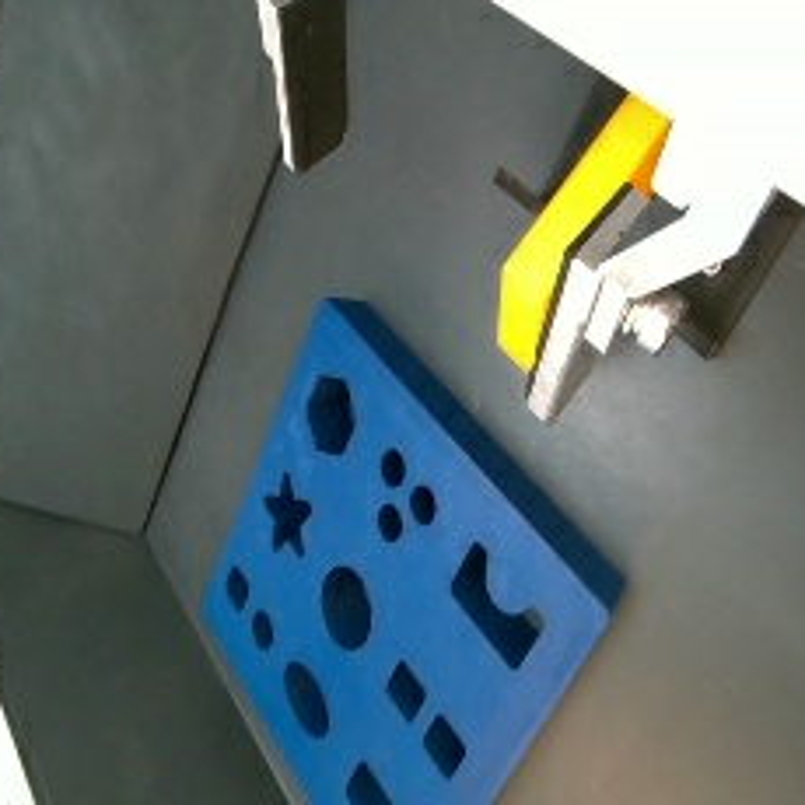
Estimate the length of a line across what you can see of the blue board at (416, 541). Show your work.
Actual span ≈ 24.0 cm
Endpoints: (252, 697), (506, 457)
Span in pixels = √((506 - 252)² + (697 - 457)²) = 349 px
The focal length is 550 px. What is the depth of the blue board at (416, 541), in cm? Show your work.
Depth = focal length · actual span / span in pixels = 550 · 24.0 / 349 = 37.8 cm
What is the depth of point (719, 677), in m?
0.293
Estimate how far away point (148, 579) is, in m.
0.540
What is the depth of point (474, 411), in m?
0.370
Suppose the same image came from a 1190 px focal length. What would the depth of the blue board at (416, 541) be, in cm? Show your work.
Depth = focal length · actual span / span in pixels = 1190 · 24.0 / 349 = 81.8 cm
